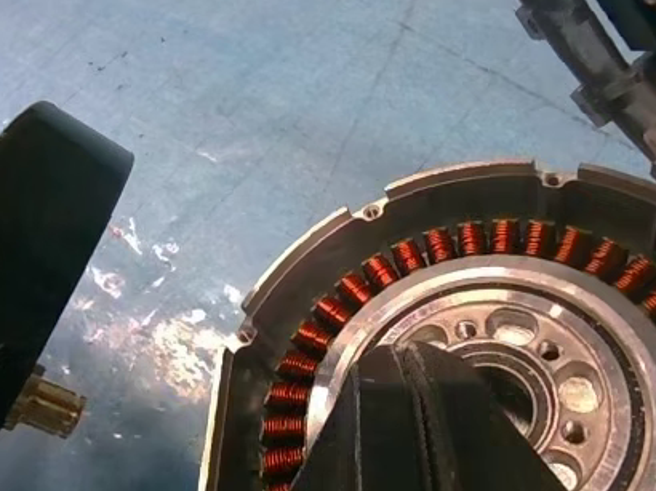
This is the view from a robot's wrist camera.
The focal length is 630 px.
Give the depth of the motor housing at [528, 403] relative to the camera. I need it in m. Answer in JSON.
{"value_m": 0.101}
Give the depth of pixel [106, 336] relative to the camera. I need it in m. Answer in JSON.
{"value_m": 0.170}
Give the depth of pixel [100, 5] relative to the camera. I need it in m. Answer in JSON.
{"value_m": 0.270}
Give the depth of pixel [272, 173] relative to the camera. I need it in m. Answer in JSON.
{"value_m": 0.185}
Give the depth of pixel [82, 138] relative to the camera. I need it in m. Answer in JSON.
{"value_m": 0.085}
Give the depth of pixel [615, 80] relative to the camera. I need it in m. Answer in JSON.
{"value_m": 0.095}
